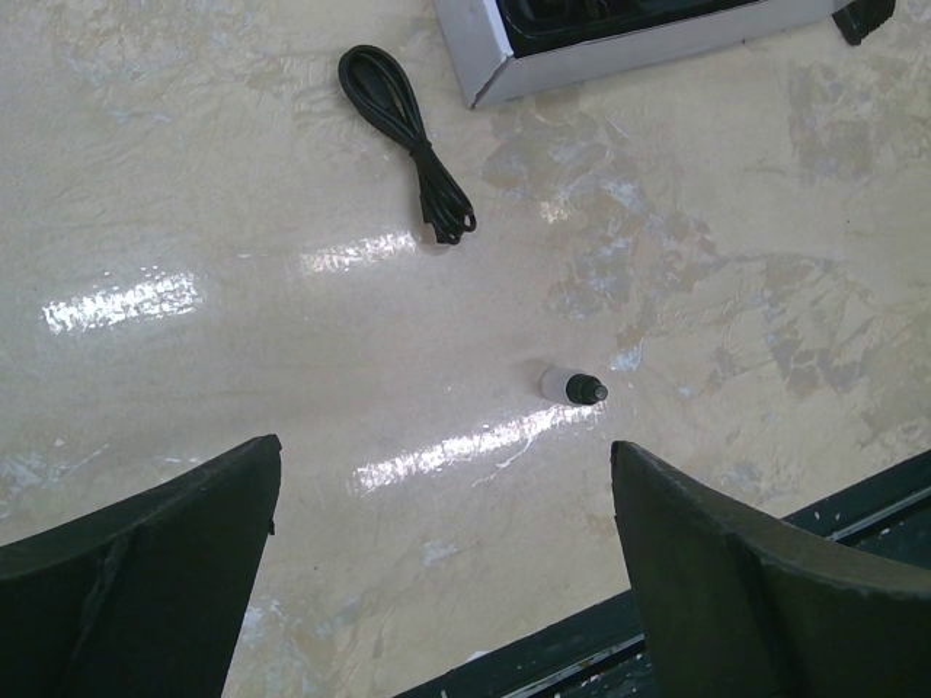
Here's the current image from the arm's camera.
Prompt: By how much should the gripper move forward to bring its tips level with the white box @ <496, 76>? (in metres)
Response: 0.204 metres

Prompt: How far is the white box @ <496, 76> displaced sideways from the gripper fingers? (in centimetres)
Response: 2.0 centimetres to the right

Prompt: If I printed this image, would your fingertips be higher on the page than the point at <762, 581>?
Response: yes

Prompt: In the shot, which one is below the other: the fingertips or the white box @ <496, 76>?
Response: the fingertips

